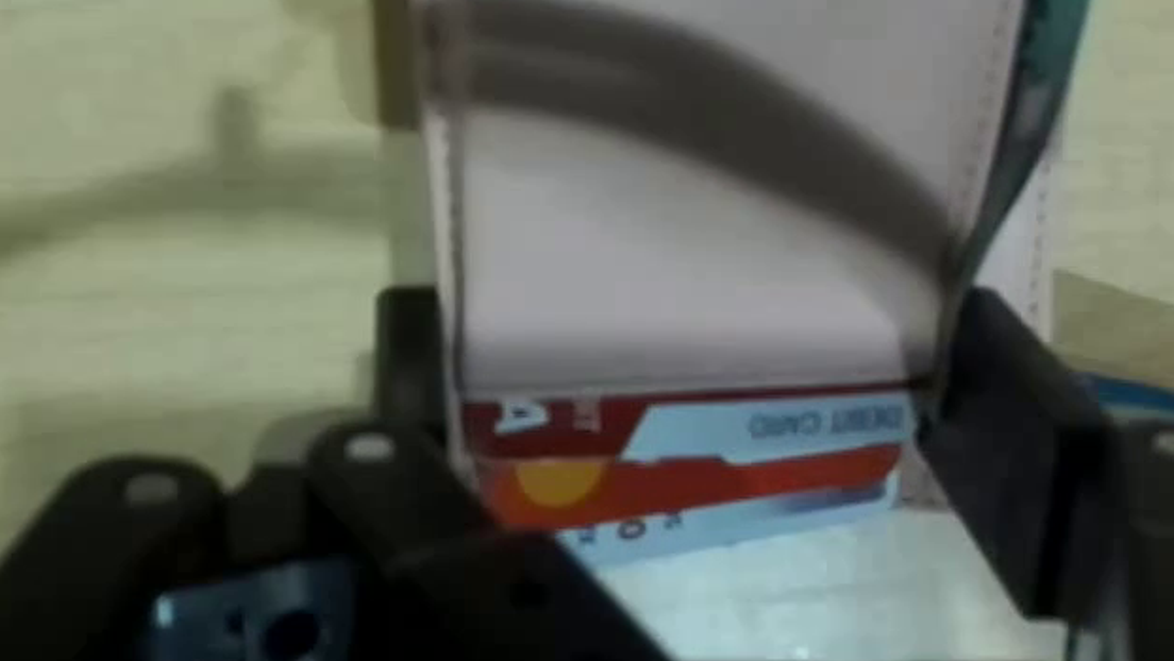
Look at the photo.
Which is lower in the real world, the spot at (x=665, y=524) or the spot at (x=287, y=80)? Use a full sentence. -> Of the spot at (x=665, y=524) and the spot at (x=287, y=80), the spot at (x=287, y=80) is lower.
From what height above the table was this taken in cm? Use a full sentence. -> The lens's height over the table is 21.2 centimetres.
